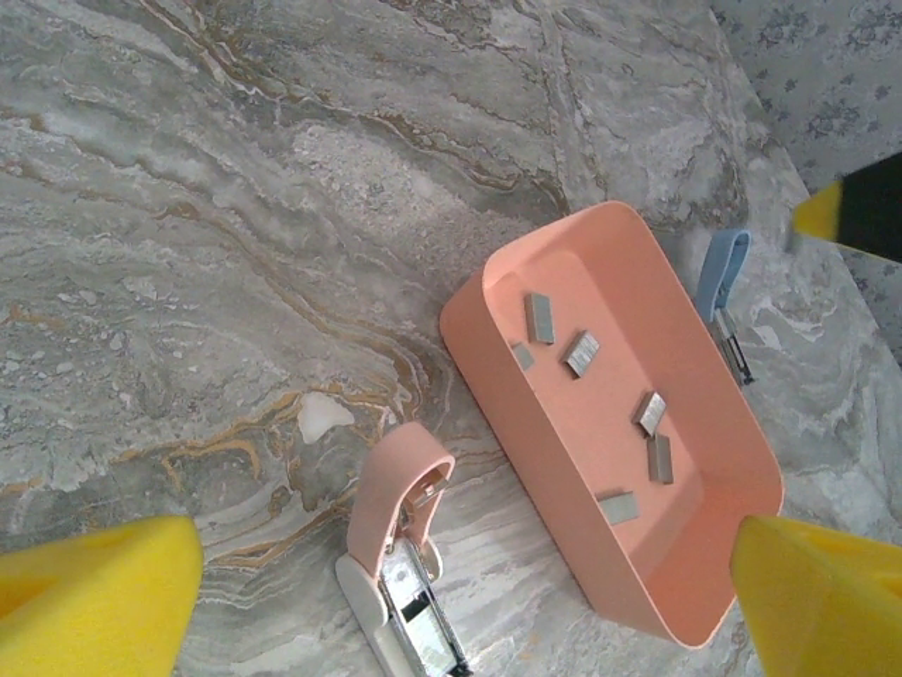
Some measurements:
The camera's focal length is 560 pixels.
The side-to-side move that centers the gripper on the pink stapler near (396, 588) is 0.02 m left.
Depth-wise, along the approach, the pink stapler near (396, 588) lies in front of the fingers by 0.06 m.
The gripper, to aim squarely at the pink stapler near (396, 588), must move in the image down.
